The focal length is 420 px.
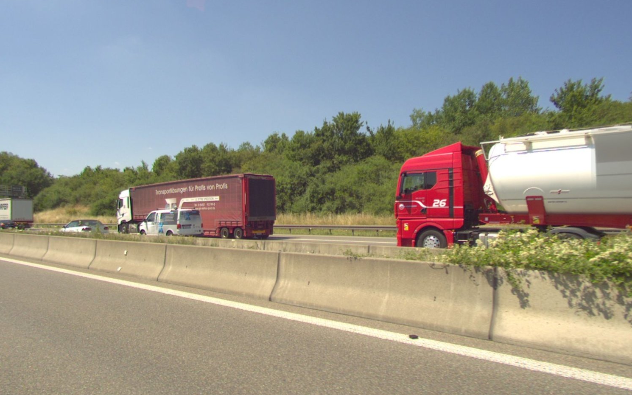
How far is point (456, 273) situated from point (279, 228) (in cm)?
2223

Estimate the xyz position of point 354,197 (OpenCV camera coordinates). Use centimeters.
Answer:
(364, 0, 4055)

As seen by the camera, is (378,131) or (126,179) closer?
(378,131)

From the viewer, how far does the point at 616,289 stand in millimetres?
4421

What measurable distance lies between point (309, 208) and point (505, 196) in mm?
27784

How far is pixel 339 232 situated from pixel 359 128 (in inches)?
734

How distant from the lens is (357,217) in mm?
34609

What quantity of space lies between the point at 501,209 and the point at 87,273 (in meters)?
12.6

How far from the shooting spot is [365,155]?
50.5 metres

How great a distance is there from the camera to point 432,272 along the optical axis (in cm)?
557

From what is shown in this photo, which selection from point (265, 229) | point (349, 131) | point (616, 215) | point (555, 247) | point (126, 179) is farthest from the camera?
point (126, 179)

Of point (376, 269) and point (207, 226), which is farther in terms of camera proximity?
point (207, 226)

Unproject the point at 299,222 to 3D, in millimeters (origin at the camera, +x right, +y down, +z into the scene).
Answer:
(-1523, 2267, 38542)

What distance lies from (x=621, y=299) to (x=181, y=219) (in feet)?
72.0

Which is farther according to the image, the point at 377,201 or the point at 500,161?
the point at 377,201

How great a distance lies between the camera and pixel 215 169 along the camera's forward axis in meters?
66.0

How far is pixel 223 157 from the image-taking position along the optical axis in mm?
65027

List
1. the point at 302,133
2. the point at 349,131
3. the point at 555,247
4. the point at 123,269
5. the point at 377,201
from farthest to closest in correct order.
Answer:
the point at 302,133
the point at 349,131
the point at 377,201
the point at 123,269
the point at 555,247

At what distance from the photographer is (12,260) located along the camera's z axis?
46.9ft

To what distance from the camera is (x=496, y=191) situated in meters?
15.1

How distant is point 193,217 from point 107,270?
42.9 ft

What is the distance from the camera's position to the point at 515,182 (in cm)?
1302

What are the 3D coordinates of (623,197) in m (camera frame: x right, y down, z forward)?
(8.02, 0.02, 11.56)
